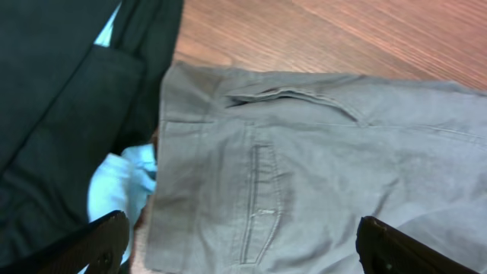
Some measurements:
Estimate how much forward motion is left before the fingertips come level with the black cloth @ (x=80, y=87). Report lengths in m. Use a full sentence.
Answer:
In the pointing direction, the distance still to close between the jaws and the black cloth @ (x=80, y=87) is 0.149 meters.
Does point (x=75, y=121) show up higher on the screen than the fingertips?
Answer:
Yes.
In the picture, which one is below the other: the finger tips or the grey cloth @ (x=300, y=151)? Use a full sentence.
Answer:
The finger tips appear below the grey cloth @ (x=300, y=151) in the picture.
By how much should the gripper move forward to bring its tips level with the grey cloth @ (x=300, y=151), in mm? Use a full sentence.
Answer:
The approach-axis offset between the TCP and the grey cloth @ (x=300, y=151) is 176 millimeters.
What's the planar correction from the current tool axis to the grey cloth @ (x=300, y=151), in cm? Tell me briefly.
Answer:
It's 6.4 centimeters right and 6.7 centimeters down.
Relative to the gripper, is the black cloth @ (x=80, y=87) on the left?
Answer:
yes
